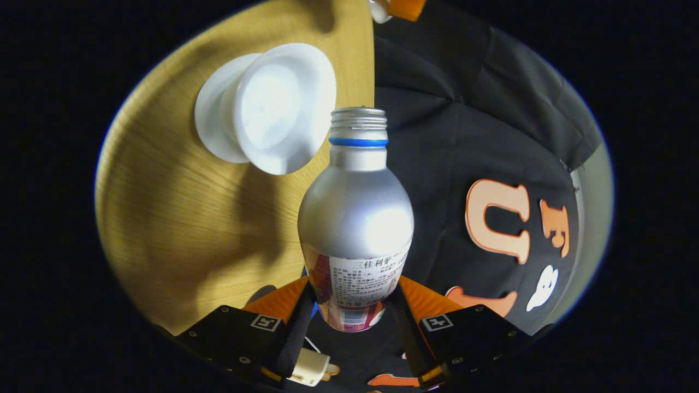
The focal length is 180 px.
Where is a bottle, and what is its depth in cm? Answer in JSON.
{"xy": [355, 212], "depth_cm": 7.3}
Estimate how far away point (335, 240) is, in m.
0.073
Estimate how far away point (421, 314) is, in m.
0.077
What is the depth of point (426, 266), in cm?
42.0
